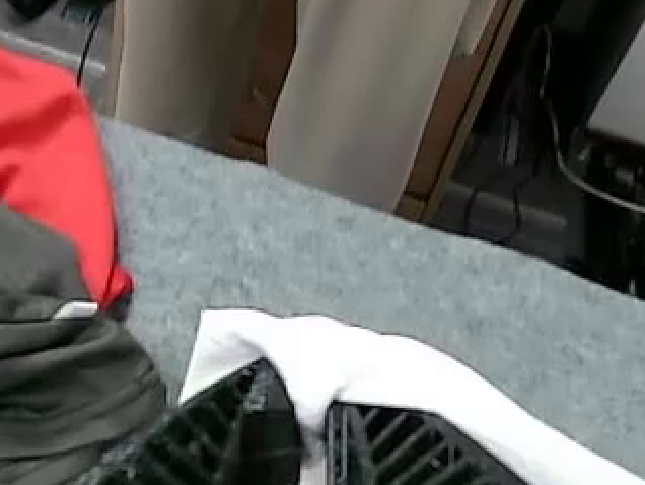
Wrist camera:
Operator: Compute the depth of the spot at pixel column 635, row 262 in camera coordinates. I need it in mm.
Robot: 1468 mm
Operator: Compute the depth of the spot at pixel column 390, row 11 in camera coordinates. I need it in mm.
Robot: 702 mm
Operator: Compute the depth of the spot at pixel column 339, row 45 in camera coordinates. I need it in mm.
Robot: 731 mm
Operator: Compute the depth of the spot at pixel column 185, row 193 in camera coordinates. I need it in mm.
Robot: 561 mm
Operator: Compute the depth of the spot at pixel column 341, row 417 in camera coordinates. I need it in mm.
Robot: 128 mm
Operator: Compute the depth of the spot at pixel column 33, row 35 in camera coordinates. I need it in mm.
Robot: 1748 mm
